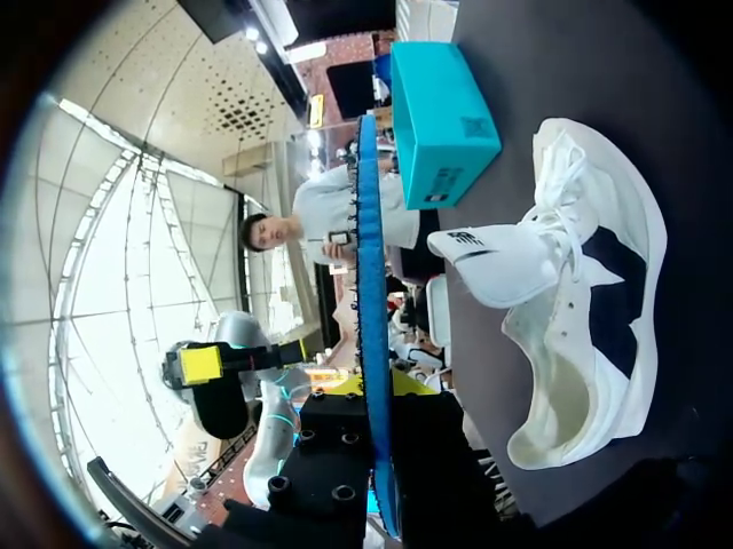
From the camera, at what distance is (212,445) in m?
3.190

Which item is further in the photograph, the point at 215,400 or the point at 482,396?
the point at 482,396

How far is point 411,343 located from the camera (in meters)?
3.338

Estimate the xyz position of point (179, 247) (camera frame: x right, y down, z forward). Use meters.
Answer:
(-4.372, -0.727, 3.778)

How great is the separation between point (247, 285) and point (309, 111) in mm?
5063

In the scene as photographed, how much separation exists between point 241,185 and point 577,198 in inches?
288.74

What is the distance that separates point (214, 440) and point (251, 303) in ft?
12.996

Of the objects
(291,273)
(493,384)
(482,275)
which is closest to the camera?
(482,275)

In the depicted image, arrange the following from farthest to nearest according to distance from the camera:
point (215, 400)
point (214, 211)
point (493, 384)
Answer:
point (214, 211)
point (493, 384)
point (215, 400)

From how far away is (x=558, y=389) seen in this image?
144 millimetres

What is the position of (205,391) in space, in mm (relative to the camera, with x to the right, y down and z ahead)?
(-182, 113, 178)

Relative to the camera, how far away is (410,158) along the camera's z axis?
2.186 ft

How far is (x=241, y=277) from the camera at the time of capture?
584.2 centimetres

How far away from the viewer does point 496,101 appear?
27.1 cm

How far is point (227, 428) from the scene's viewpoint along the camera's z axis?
185 millimetres

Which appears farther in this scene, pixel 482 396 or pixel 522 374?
pixel 482 396

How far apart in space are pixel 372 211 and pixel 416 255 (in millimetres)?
1624

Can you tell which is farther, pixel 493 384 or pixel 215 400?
pixel 493 384

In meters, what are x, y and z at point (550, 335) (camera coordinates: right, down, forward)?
(0.096, 0.031, 0.111)

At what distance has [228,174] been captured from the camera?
5.137 meters

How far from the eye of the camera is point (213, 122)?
4.105 m

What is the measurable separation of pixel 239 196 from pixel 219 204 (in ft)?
3.046

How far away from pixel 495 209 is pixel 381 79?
2.966 m
